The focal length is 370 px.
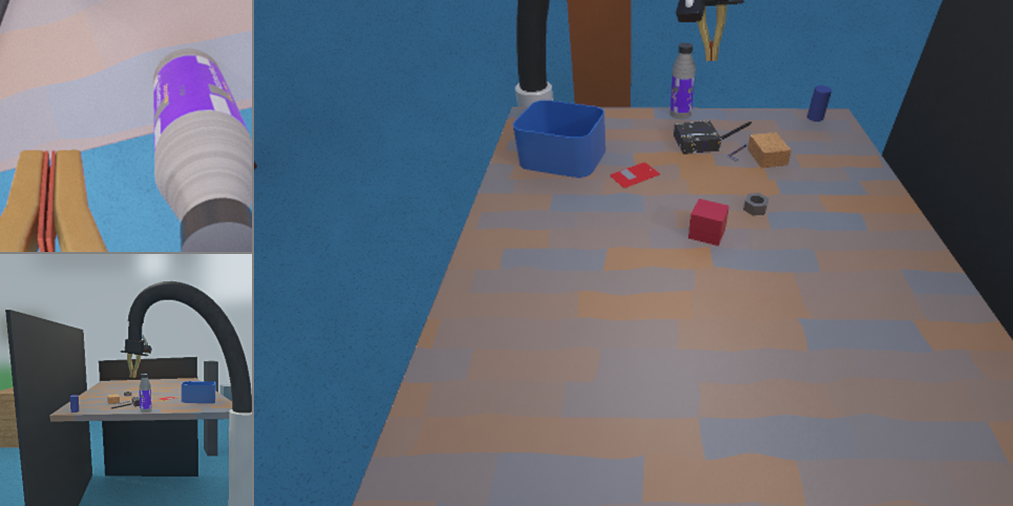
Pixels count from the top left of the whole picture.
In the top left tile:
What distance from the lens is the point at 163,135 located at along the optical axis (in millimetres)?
175

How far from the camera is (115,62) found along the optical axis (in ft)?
0.856

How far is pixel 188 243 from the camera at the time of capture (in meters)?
0.127

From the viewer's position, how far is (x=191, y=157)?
0.495 feet

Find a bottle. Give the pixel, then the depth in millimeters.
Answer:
(205, 164), 146 millimeters
